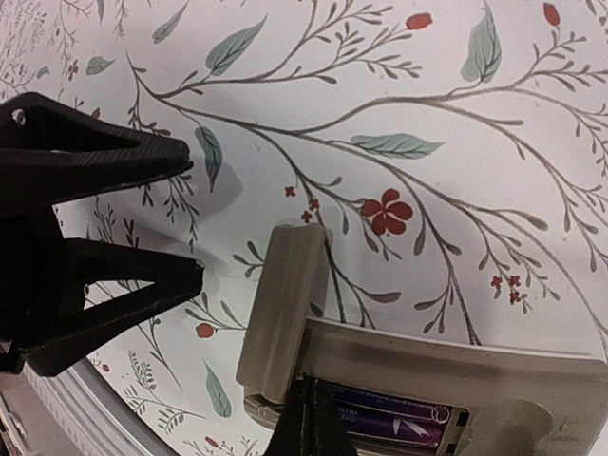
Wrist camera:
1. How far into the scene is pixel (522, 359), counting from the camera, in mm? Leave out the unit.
78
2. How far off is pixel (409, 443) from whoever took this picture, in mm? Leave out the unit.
83
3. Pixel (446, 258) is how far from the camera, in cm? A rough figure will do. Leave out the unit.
10
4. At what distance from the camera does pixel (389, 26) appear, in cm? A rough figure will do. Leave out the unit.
9
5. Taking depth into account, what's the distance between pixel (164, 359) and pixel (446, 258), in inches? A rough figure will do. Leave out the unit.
5
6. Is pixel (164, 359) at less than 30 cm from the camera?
Yes.
